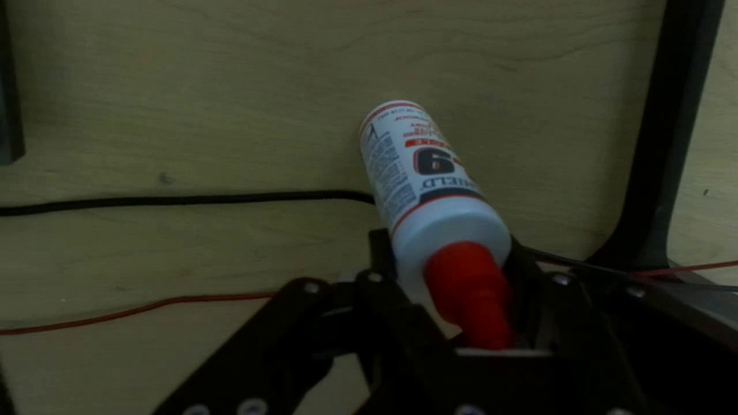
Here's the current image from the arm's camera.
Depth to the glue near (423,163), please.
About 16.6 cm
Depth-wise, the spot at (632,18) or the red pointed cap near (470,289): which comes first?
The red pointed cap near (470,289)
Distance to the spot at (607,159) exceeds distance to the spot at (684,48) by how much?
About 4.7 cm
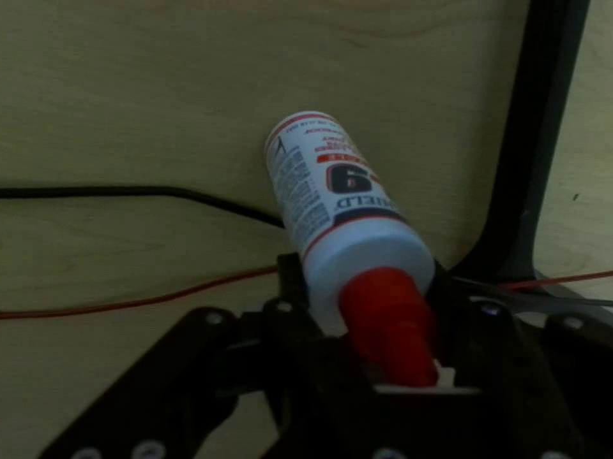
Depth to the glue near (329,185), please.
About 16.9 cm
Depth-wise, the spot at (541,402) or the spot at (87,81): which comes first?
The spot at (541,402)
